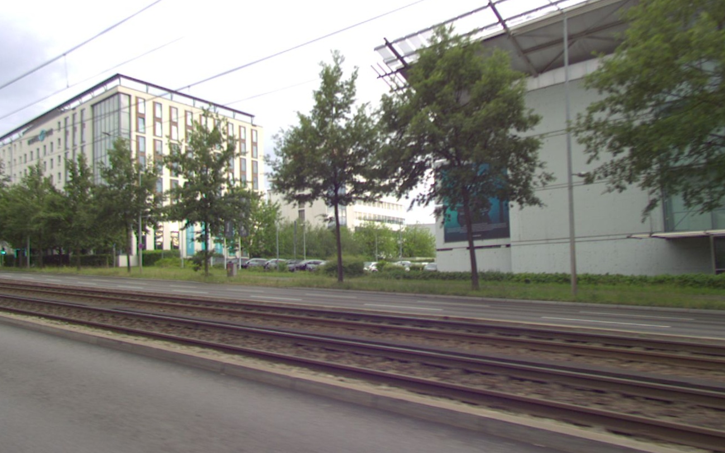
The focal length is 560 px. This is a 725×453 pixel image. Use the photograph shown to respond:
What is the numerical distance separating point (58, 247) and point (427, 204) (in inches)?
2667

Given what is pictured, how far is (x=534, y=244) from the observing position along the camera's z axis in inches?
1532

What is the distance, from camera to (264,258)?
2957 inches

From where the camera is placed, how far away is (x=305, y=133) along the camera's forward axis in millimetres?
27833

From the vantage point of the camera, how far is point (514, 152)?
82.0ft

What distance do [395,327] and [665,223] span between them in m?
27.8

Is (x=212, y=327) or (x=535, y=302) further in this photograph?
(x=535, y=302)

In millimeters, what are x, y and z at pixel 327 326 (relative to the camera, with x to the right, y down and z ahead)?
(-742, 2057, 11788)

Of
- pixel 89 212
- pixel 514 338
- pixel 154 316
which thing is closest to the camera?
pixel 514 338

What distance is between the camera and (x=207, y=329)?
438 inches

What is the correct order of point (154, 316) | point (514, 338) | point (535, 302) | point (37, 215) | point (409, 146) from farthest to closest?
point (37, 215) > point (409, 146) > point (535, 302) > point (154, 316) > point (514, 338)

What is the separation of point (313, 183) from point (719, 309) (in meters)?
21.1

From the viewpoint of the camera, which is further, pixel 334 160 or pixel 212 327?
pixel 334 160

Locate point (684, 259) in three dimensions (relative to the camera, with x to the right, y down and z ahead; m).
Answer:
(18.74, 1.90, 33.13)

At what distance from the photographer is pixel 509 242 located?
41651 mm

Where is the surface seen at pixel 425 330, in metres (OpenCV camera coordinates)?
(1.31, 2.13, 11.68)

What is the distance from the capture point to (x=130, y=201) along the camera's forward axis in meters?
48.6

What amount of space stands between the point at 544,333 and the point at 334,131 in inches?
736

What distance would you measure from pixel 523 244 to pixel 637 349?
102ft

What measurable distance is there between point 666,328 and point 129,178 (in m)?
43.2

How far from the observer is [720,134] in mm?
18911

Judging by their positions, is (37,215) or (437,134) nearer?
(437,134)

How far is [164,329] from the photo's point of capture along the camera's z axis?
37.8ft
